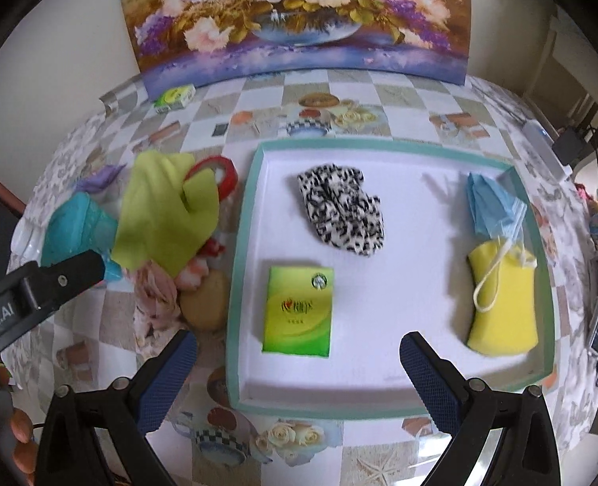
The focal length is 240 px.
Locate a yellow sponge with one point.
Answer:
(502,302)

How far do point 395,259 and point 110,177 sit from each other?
0.383 metres

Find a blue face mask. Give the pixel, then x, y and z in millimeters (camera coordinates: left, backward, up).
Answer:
[492, 203], at (-179, -172, 40)

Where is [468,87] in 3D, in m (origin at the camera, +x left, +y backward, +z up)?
(-0.315, -0.303, 0.299)

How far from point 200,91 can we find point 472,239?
1.510ft

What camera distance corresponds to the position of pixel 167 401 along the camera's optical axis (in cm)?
6.7

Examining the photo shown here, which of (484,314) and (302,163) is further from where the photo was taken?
(302,163)

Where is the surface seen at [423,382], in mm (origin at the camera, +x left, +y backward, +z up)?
(-50, -75, -54)

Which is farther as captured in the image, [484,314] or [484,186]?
[484,186]

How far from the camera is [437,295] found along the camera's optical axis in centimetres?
18.0

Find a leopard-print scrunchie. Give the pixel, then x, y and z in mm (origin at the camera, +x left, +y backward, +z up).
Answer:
[342, 213], at (-32, -181, 22)

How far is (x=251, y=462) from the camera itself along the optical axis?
141mm

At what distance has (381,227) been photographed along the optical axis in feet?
0.607

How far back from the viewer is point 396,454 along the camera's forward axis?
132mm

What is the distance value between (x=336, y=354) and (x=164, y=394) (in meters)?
0.136

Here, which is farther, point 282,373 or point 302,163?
point 302,163

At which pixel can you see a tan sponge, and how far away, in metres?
(207, 302), 0.182 metres

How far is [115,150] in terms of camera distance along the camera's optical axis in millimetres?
322

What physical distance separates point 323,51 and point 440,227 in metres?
0.327

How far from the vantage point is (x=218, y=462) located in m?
0.140

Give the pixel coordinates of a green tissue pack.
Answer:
[298,312]

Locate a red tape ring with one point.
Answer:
(221, 171)

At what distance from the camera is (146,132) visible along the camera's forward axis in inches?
12.70
